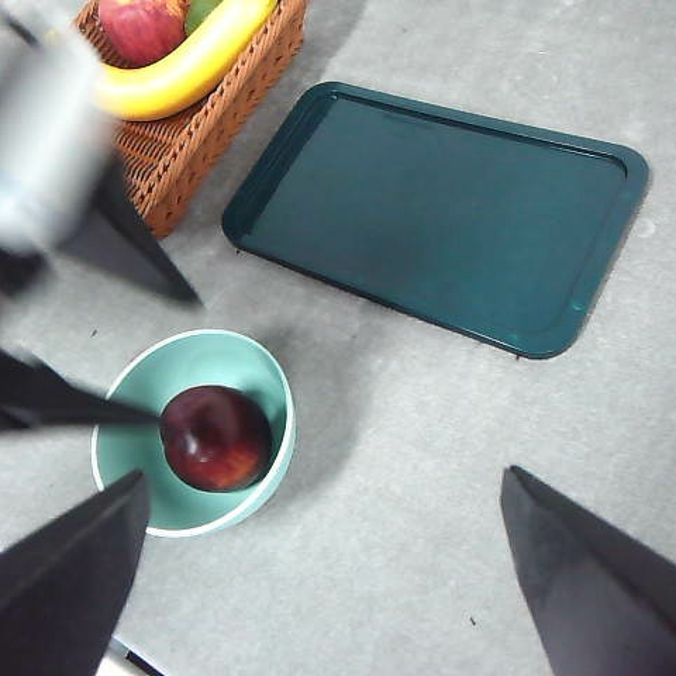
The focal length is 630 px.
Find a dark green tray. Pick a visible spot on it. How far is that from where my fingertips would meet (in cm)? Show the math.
Where the fingertips would meet: at (330, 488), depth ≈ 12.3 cm
Dark green tray: at (442, 211), depth ≈ 43.9 cm
Forward = object depth − fingertip depth = 43.9 − 12.3 = 31.6 cm
Right of the fingertips ≈ 8.0 cm
Down from the fingertips ≈ -11.6 cm
Straight-line distance = √(forward² + right² + down²) = √(31.6² + 8.0² + (-11.6)²) = 34.6 cm
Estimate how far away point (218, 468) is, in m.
0.343
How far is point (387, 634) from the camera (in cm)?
33.6
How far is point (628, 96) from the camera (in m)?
0.447
